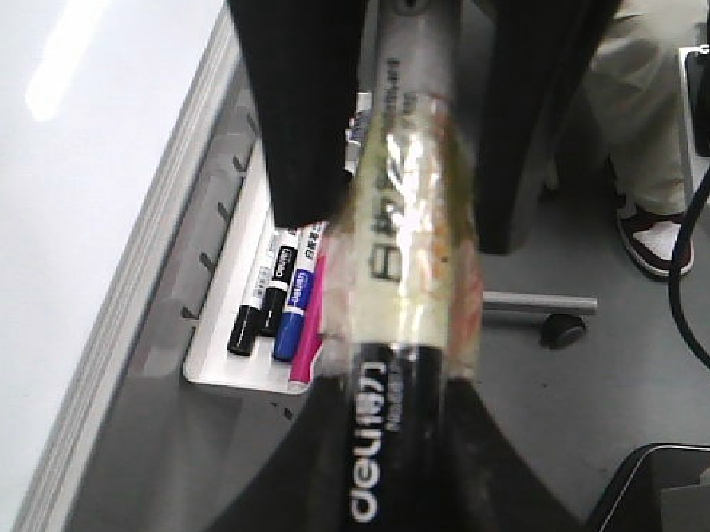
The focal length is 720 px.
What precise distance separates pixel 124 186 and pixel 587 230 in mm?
1034

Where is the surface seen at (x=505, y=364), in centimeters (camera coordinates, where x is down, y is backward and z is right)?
(15.8, -115.6, 24.3)

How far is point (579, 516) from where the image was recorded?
1030mm

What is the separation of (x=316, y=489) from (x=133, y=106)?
31.6 cm

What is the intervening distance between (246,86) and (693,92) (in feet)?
1.004

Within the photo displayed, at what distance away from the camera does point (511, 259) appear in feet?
4.078

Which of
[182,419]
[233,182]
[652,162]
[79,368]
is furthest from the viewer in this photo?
[652,162]

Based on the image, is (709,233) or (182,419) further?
(182,419)

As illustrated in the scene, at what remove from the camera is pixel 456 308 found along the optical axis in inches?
4.52

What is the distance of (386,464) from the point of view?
101 mm

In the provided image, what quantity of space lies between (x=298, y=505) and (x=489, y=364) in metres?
1.114

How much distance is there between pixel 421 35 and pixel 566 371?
42.64 inches

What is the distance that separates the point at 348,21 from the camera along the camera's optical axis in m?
0.118

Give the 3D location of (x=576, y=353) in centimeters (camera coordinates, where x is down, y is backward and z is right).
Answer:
(14.1, -114.2, 35.5)

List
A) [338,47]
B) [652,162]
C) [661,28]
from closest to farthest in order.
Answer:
[338,47] < [661,28] < [652,162]

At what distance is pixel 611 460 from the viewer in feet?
3.467

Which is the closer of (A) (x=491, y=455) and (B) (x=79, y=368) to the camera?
(A) (x=491, y=455)

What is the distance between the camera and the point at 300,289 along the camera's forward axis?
1.611 ft

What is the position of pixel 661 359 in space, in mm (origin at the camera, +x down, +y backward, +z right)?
(147, -1113, 479)

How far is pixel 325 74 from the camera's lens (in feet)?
0.381

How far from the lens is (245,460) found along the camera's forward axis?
571 mm

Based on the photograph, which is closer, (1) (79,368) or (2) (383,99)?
(2) (383,99)

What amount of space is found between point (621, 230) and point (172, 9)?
0.993m
